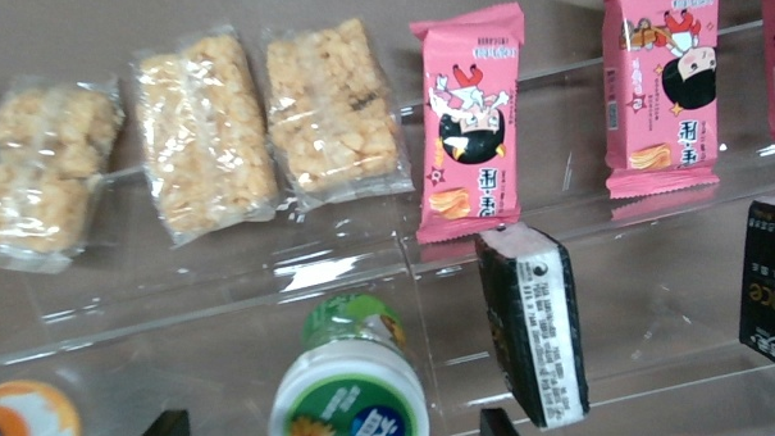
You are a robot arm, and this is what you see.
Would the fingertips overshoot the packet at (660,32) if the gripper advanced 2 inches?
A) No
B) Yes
A)
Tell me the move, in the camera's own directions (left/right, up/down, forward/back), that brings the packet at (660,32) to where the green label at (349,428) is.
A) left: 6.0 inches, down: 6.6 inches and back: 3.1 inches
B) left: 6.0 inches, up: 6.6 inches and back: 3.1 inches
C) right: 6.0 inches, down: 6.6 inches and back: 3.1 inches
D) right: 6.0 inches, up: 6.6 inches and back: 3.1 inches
A)
